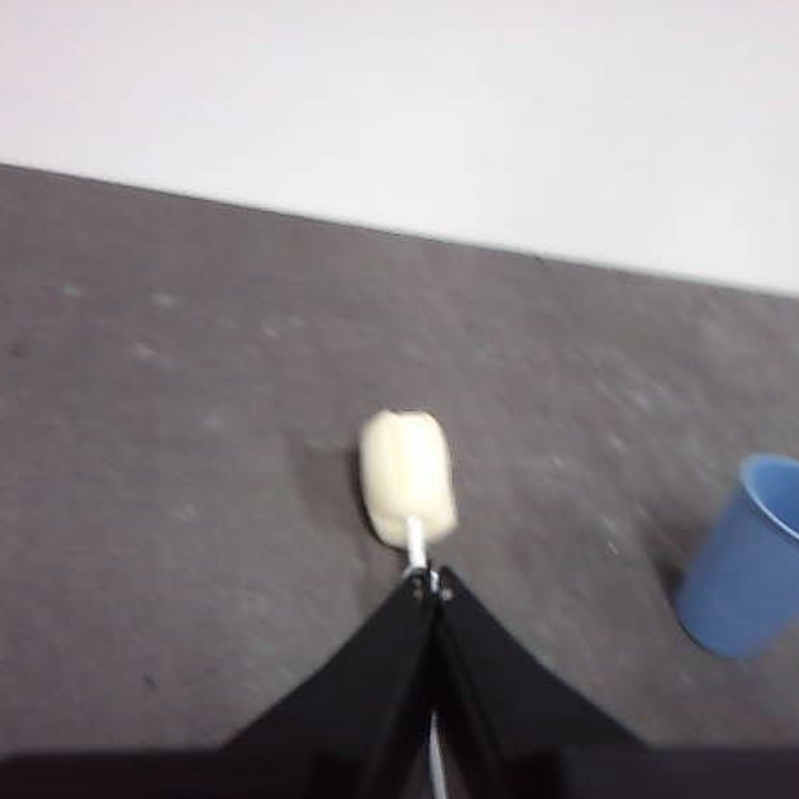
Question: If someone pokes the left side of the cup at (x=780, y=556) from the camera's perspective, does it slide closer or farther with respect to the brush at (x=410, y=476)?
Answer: farther

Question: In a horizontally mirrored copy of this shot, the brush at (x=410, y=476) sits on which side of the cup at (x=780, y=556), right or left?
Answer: right

